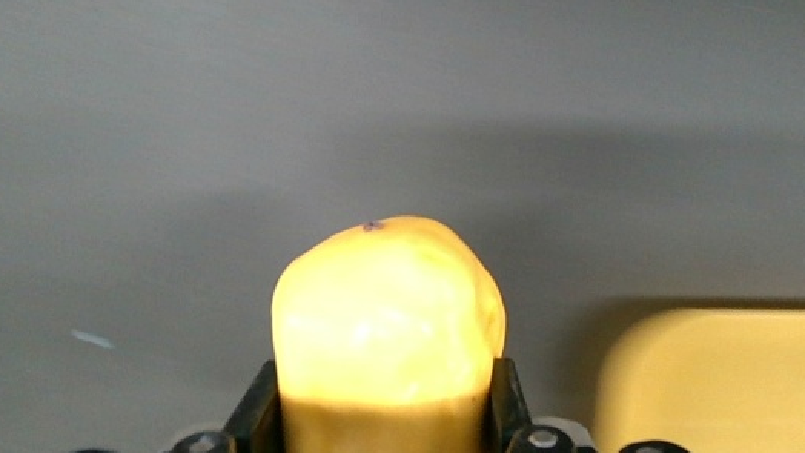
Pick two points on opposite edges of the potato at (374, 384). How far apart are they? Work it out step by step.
True size ≈ 5.2 cm
Endpoints: (277, 384), (489, 384)
Size in the image = 489 − 277 = 212 px
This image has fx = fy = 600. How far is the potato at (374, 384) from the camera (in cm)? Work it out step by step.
Depth = focal length × true size / size in the image = 600 × 5.2 / 212 = 14.7 cm
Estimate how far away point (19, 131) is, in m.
0.256
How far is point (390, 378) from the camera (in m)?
0.136
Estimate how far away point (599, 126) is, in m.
0.260
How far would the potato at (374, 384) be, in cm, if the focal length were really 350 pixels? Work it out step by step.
Depth = focal length × true size / size in the image = 350 × 5.2 / 212 = 8.6 cm
